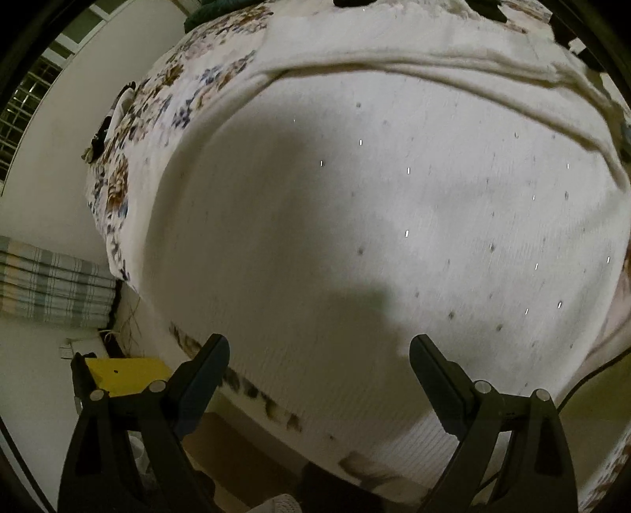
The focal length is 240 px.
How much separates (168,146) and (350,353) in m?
0.350

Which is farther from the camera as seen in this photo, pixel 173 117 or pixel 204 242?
pixel 173 117

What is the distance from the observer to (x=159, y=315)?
0.797ft

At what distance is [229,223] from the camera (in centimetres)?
19.2

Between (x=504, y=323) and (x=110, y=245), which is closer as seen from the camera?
(x=504, y=323)

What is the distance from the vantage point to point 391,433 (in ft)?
0.415

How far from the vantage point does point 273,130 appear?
7.32 inches

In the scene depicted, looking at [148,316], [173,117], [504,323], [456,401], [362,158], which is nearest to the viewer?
[456,401]

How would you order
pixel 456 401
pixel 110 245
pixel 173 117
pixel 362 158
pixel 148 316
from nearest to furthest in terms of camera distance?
pixel 456 401, pixel 362 158, pixel 173 117, pixel 110 245, pixel 148 316

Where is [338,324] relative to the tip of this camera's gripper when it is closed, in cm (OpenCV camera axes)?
(1.4, 0.1, 1.8)

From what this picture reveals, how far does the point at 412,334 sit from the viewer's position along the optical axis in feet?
0.425

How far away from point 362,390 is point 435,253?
0.096 metres

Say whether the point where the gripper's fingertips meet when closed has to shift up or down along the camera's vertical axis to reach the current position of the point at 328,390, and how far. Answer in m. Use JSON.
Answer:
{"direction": "down", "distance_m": 0.049}

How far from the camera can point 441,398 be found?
72 mm

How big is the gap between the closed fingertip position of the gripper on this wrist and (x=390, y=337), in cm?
4.5

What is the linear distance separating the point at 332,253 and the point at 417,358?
0.084 meters

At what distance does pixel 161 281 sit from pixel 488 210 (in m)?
0.310

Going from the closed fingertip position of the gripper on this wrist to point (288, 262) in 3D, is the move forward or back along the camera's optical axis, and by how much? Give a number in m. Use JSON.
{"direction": "forward", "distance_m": 0.036}

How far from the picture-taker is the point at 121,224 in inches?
13.21

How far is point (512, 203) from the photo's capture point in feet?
0.361

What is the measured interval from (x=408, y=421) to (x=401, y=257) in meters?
0.105

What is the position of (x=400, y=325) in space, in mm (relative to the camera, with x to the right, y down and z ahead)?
(49, 35, 133)

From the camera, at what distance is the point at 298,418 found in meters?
0.159

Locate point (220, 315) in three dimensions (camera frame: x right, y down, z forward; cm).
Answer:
(-8.2, 4.1, 19.0)

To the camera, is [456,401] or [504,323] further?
[504,323]

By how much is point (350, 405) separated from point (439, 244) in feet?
0.384

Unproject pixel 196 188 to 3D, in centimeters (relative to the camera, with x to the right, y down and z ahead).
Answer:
(-12.5, -8.0, 21.7)
